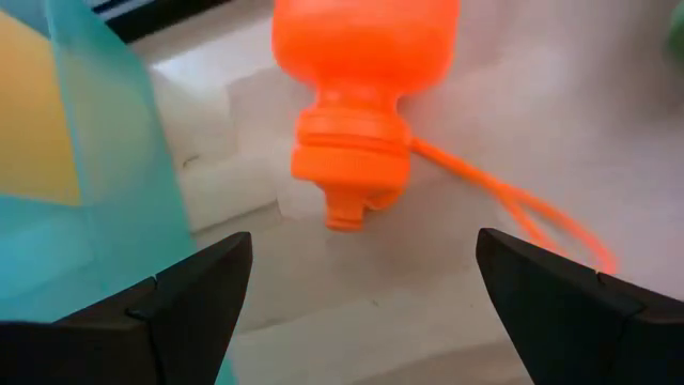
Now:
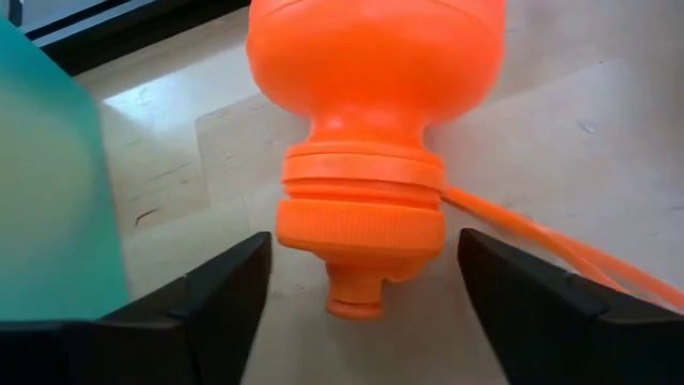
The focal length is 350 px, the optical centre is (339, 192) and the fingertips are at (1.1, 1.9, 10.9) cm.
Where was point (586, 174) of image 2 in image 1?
[529, 134]
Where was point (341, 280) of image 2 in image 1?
[335, 203]
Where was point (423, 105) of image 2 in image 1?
[395, 84]
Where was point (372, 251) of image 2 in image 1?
[354, 182]
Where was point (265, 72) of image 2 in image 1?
[284, 55]
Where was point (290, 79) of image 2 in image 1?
[302, 62]
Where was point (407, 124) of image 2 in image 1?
[384, 97]
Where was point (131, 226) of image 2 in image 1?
[180, 167]
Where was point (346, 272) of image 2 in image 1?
[339, 197]
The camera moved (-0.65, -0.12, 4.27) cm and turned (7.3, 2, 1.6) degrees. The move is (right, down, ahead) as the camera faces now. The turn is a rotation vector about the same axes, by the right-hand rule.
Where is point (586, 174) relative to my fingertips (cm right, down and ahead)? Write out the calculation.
Same point in image 1: (529, 134)
Lens distortion: small
Without the rotation = (529, 134) rotated by (-7.3, -2, -1.6) degrees = (510, 175)
Disparity in x = 510 - 586 = -76 px
Pixels from centre = 510 - 339 = 171 px
Depth = (focal length * move right - pixels from centre * move ahead) / disparity = (350 * (-0.65) - 171 * 4.27) / (-76) = (-227.5 - 730.17) / (-76) = -957.67 / (-76) = 12.6 cm
Right of the camera = (x - centre x) * depth / focal length = (586 - 339) * 12.6 / 350 = 8.9 cm
Down from the camera = (y - centre y) * depth / focal length = (174 - 192) * 12.6 / 350 = -0.6 cm
From the fingertips = (right, down, depth) - fingertips = (8.9, -0.6, 12.6) - (1.1, 1.9, 10.9) = (7.8, -2.5, 1.7) cm
Is that point where the fingertips would close? no
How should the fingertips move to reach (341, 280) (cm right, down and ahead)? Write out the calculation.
Same point in image 1: (335, 203)
Lens distortion: small
Without the rotation = (335, 203) rotated by (-7.3, -2, -1.6) degrees = (324, 248)
Disparity in y = 248 - 280 = -32 px
Pixels from centre = 248 - 192 = 56 px
Depth = (focal length * move down - pixels from centre * move ahead) / disparity = (350 * (-0.12) - 56 * 4.27) / (-32) = (-42 - 239.12) / (-32) = -281.12 / (-32) = 8.8 cm
Right of the camera = (x - centre x) * depth / focal length = (341 - 339) * 8.8 / 350 = 0.1 cm
Down from the camera = (y - centre y) * depth / focal length = (280 - 192) * 8.8 / 350 = 2.2 cm
From the fingertips = (right, down, depth) - fingertips = (0.1, 2.2, 8.8) - (1.1, 1.9, 10.9) = (-1.0, 0.3, -2.1) cm
Is that point where the fingertips would close? yes
